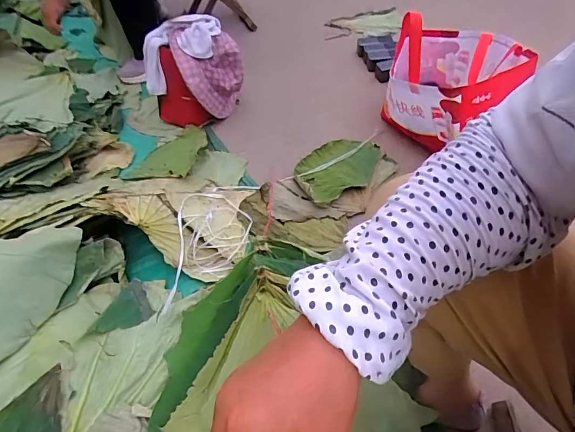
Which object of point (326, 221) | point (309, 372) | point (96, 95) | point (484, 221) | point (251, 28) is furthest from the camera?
point (251, 28)

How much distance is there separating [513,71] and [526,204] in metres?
0.77

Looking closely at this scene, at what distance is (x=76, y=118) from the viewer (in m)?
1.38

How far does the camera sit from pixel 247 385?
0.23 m

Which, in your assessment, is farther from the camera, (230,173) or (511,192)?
(230,173)

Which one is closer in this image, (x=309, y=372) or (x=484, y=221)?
(x=309, y=372)

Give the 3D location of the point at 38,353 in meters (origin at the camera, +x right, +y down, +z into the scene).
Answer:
(-0.424, 0.234, 0.694)

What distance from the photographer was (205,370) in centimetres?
65.3

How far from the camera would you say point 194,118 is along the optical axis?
4.650 ft

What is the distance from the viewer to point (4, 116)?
4.169 ft

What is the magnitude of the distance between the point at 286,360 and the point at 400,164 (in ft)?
3.24

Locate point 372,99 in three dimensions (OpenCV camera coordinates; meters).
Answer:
(0.337, -0.458, 1.554)

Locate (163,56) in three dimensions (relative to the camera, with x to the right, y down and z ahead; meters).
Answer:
(-0.405, -0.522, 1.320)

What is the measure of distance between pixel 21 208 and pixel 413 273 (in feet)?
3.28

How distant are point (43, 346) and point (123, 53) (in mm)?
1587

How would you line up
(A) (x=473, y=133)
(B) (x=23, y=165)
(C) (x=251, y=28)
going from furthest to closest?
(C) (x=251, y=28), (B) (x=23, y=165), (A) (x=473, y=133)

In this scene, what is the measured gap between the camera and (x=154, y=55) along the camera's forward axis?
1.33m

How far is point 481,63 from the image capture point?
1.09m

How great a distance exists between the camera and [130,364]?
0.76 metres

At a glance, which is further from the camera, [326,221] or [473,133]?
[326,221]

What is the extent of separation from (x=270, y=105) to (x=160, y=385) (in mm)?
1112

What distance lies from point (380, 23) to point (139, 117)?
3.554 ft

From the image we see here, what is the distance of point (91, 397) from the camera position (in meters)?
0.69
